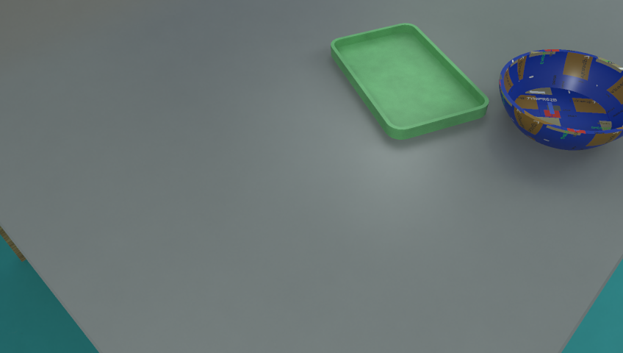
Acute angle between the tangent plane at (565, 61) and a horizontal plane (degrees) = 71
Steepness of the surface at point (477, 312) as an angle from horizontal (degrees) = 0
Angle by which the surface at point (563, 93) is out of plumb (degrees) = 89
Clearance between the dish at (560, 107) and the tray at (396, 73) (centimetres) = 1.4
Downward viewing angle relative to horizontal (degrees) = 46
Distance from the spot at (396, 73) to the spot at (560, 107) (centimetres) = 19.1
